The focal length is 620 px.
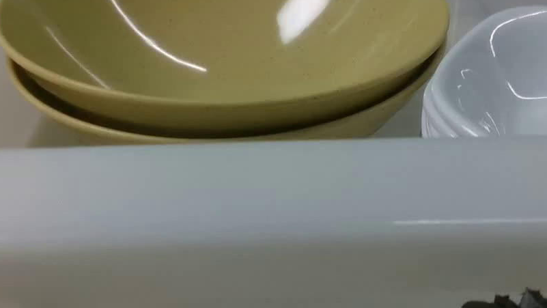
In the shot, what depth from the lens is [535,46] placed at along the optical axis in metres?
0.250

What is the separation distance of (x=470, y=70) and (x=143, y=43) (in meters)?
0.216

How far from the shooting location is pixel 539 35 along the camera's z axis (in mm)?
251

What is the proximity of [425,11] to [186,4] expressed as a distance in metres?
0.155

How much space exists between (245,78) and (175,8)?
63 mm

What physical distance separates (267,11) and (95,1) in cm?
10.5

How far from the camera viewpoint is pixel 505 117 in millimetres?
230

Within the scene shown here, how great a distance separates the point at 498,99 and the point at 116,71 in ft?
0.704

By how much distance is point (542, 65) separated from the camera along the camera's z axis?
248mm

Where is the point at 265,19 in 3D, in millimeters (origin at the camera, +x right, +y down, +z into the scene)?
(-5, -85, 398)

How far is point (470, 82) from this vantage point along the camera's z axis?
0.228 metres

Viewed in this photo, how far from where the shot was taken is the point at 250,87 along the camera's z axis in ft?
1.241

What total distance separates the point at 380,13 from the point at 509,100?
5.33 inches

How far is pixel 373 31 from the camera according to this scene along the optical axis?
352 mm

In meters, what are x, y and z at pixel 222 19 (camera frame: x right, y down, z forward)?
(-0.033, -0.085, 0.399)

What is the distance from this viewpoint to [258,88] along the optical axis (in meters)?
0.376

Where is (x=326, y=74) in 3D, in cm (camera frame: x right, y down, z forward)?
(3.1, -4.6, 36.2)

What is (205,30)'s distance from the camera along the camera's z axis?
396 millimetres
